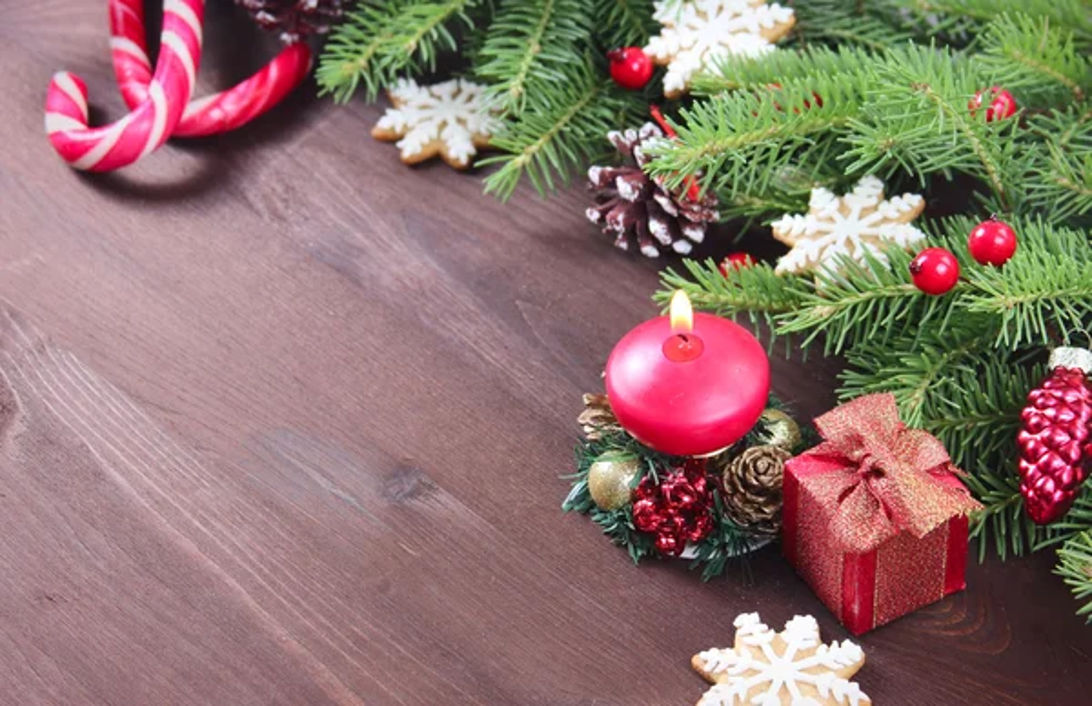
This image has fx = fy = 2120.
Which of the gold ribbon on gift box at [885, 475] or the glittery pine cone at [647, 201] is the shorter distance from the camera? The gold ribbon on gift box.
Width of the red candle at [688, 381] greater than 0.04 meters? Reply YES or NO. YES.
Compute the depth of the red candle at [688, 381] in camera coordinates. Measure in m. 0.709 meters.
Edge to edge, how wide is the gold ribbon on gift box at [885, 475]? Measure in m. 0.051 meters.
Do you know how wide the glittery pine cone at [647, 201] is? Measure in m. 0.044 meters.
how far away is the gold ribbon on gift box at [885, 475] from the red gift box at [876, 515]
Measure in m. 0.014 meters.
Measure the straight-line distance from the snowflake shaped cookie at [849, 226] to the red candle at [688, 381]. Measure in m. 0.120 meters.
